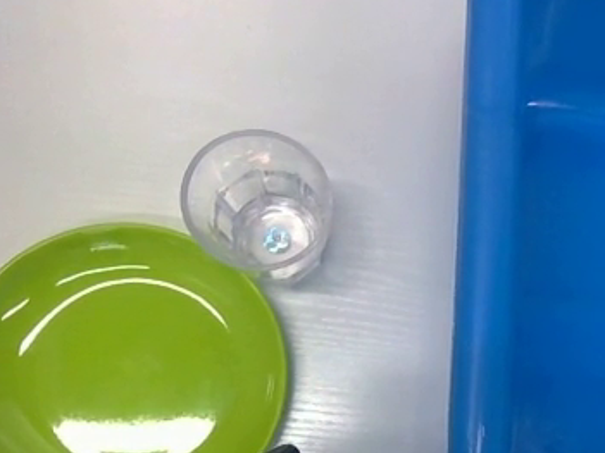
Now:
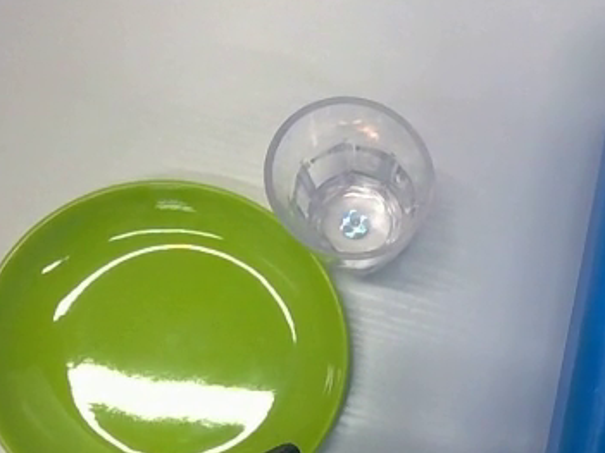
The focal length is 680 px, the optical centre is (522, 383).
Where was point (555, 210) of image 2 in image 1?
[458, 202]
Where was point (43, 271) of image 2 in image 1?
[2, 318]
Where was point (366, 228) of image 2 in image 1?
[287, 242]
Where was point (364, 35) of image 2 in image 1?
[262, 69]
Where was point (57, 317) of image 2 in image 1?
[20, 356]
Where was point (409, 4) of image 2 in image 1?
[299, 35]
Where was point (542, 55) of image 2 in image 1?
[426, 65]
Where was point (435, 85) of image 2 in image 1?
[332, 105]
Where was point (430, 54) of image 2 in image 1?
[324, 77]
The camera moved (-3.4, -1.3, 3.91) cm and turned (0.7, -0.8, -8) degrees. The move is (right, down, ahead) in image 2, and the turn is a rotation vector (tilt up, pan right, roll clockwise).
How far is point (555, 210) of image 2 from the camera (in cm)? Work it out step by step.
In image 1: (458, 202)
Lens distortion: small
With the camera's turn undone = (458, 202) rotated by (-0.7, 0.8, 8) degrees = (493, 205)
Shift in x = 493 - 555 = -62 px
Pixels from centre = 493 - 522 = -29 px
Depth = (focal length * move right - pixels from centre * move ahead) / shift = (680 * (-3.4) - (-29) * 3.91) / (-62) = (-2312 - (-113.39)) / (-62) = -2198.61 / (-62) = 35.5 cm
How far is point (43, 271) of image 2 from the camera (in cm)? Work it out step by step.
In image 1: (2, 318)
Lens distortion: too large to triangulate
Depth ≈ 29.0 cm
